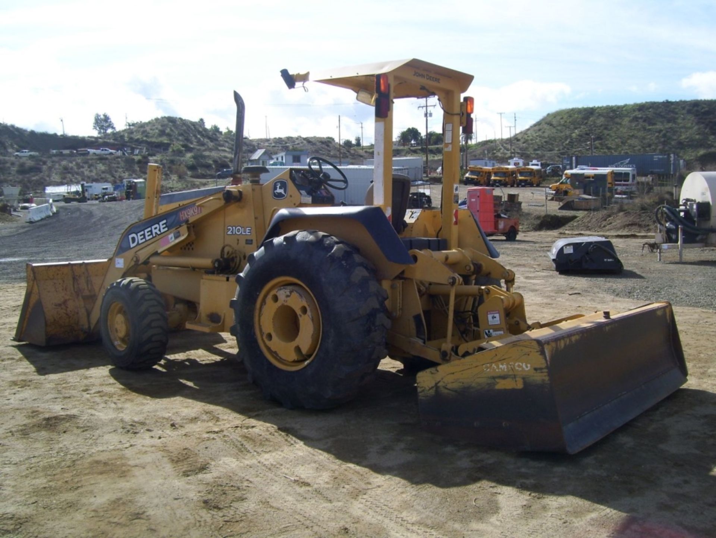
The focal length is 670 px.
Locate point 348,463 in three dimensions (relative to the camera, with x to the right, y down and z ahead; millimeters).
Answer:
(-60, 1234, 4223)

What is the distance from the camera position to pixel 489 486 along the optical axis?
3822 mm

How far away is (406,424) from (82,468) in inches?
87.3

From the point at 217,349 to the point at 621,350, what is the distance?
4.57 meters

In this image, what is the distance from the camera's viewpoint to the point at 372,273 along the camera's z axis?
193 inches

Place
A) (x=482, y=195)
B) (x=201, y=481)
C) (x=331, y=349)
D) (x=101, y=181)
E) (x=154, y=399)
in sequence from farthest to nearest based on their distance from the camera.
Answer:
(x=101, y=181) > (x=482, y=195) > (x=154, y=399) > (x=331, y=349) > (x=201, y=481)

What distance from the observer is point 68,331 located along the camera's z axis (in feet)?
26.2

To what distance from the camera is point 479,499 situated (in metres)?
3.66

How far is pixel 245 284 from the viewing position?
545 centimetres

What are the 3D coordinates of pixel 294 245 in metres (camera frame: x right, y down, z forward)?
(-0.48, -0.18, 5.07)

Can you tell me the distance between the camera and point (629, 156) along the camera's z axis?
203ft

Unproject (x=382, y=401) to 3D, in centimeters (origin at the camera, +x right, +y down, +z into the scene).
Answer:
(20, 110, 554)

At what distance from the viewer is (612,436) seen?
15.1 ft

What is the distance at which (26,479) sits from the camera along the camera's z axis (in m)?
4.00

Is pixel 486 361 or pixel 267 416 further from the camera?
pixel 267 416

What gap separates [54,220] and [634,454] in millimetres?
36039

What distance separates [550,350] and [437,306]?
153 centimetres

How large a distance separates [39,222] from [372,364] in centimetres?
3450

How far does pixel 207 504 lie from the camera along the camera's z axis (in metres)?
3.64

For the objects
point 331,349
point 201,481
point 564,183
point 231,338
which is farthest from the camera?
point 564,183

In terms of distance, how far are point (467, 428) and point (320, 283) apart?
1.45 m

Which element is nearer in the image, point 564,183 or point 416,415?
point 416,415

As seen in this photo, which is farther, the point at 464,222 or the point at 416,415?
the point at 464,222
